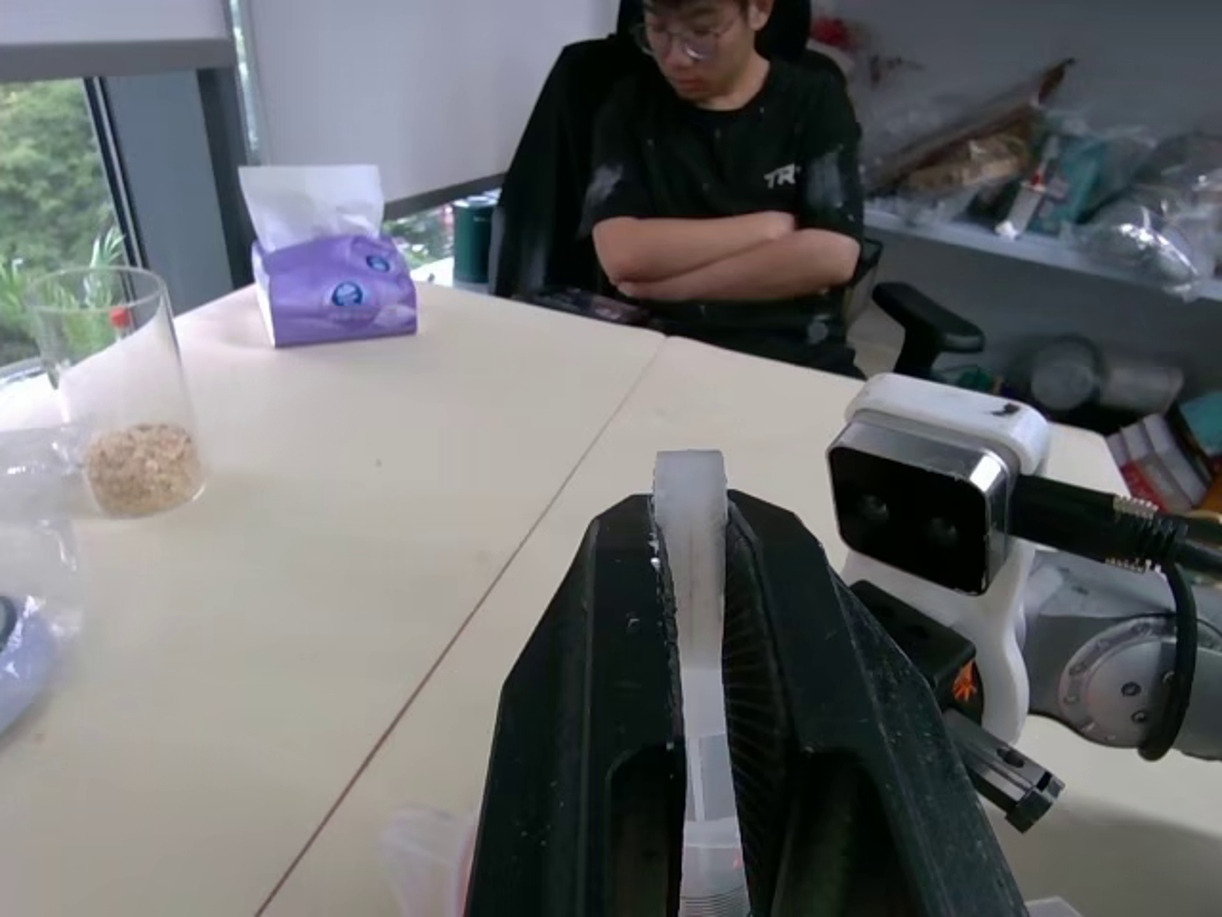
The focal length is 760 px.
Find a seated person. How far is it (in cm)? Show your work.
Position in the image: (734, 170)
Edge pixels: (591, 176), (862, 191)
Span in pixels = √((862 − 591)² + (191 − 176)²) = 271 px
Actual span ≈ 40.4 cm
Distance from the camera = focal length × actual span ÷ span in pixels = 760 × 40.4 ÷ 271 = 113.3 cm
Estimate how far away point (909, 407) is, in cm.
18.0
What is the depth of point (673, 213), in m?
1.122
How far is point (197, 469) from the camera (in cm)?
44.5
